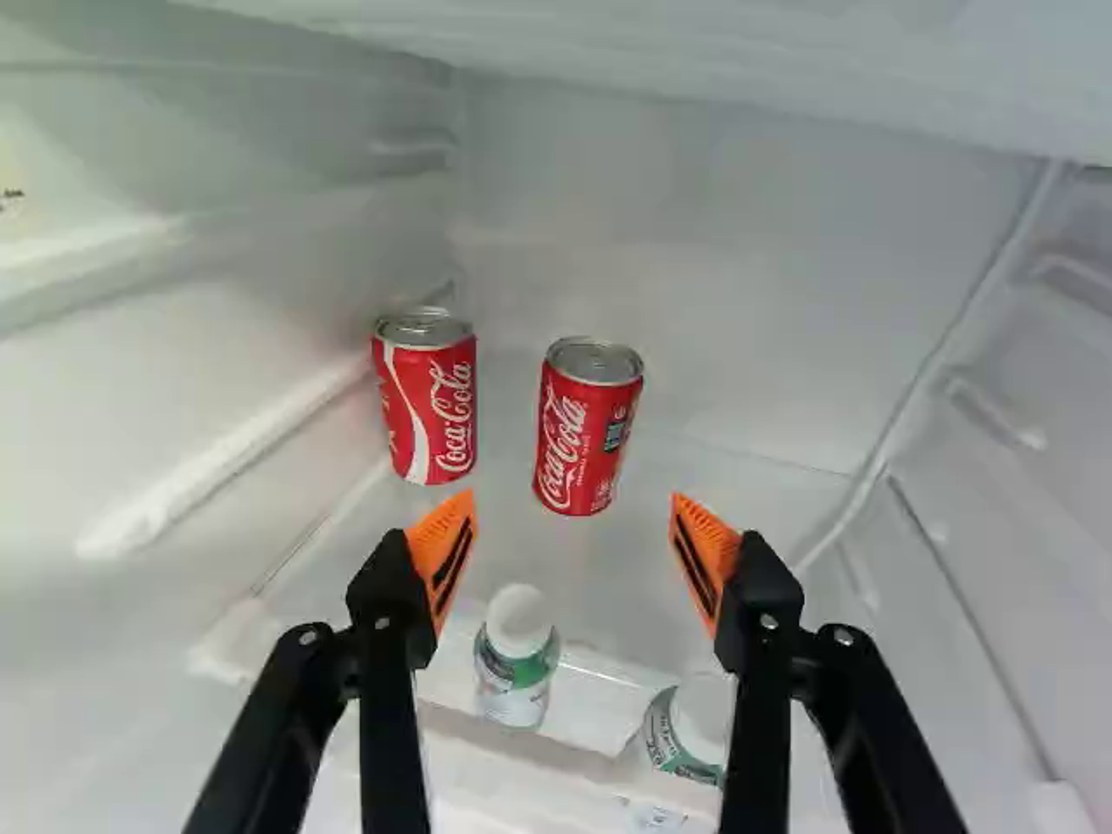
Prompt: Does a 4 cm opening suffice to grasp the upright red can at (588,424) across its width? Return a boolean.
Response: False

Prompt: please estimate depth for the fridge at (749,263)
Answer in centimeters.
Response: 28.4 cm.

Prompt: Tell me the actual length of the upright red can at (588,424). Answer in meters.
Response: 0.110 m.

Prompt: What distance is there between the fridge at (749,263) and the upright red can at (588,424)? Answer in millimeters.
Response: 169 mm.

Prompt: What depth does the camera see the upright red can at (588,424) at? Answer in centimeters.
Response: 23.3 cm.

